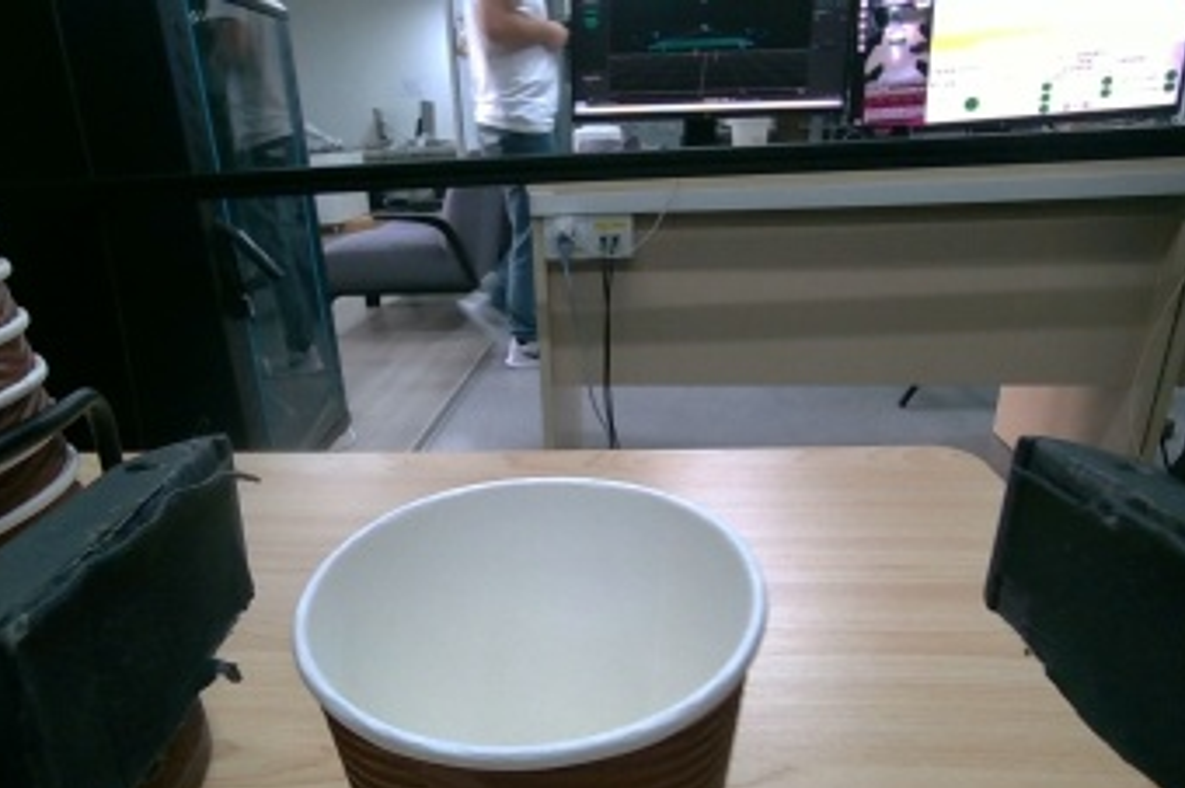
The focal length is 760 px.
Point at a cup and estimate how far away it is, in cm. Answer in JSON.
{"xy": [528, 643], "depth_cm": 18.7}
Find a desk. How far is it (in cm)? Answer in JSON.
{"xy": [876, 284], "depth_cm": 143.7}
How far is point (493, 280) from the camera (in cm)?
347.2
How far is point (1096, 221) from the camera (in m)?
1.35
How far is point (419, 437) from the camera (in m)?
2.20
